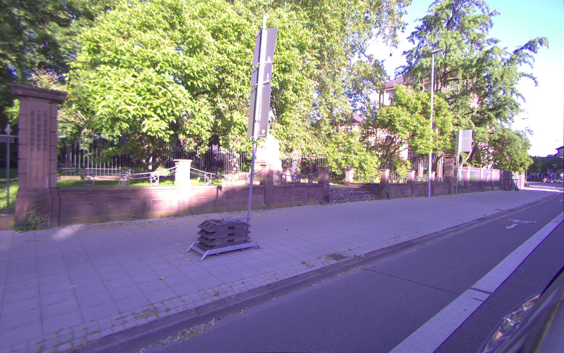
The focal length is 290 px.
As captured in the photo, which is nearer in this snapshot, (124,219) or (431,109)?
(124,219)

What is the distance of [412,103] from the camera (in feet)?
59.9

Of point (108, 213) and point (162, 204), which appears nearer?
point (108, 213)

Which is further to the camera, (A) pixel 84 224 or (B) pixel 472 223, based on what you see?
(B) pixel 472 223

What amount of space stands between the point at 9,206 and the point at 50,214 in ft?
3.87

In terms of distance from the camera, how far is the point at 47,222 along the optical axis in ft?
19.5

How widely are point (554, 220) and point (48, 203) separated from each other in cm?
1483

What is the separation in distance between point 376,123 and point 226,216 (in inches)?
694

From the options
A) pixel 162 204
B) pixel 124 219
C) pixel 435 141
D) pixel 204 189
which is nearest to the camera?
pixel 124 219

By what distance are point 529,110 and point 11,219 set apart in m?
41.9

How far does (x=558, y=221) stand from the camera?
9798 millimetres

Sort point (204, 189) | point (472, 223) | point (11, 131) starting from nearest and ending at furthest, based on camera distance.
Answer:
point (11, 131)
point (204, 189)
point (472, 223)

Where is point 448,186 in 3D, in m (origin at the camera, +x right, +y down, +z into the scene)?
(11.88, 0.91, 20.38)

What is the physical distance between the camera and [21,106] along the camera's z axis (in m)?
5.55

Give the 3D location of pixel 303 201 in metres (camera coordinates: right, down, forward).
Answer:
(0.97, 1.03, 10.99)

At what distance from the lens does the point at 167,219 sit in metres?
7.34

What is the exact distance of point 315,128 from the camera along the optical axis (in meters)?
36.5

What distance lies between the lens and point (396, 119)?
17.4 metres

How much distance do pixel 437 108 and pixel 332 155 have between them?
279 inches

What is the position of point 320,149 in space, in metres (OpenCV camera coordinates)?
(5.31, -2.87, 36.41)

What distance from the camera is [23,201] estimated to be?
5692 mm

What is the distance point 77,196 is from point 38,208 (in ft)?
2.32

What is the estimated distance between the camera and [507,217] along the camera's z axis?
34.8 feet
